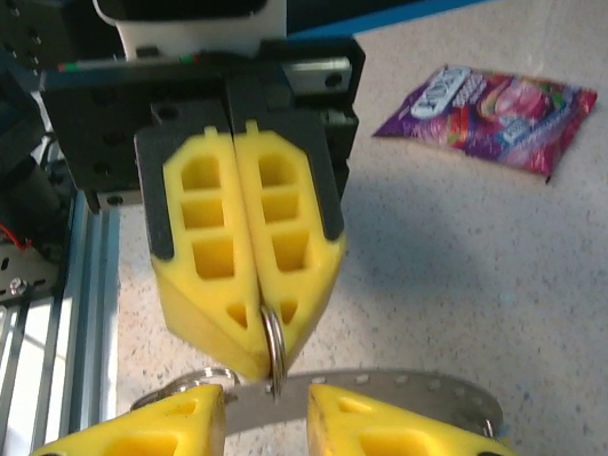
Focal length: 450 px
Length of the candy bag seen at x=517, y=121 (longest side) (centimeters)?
15.7 cm.
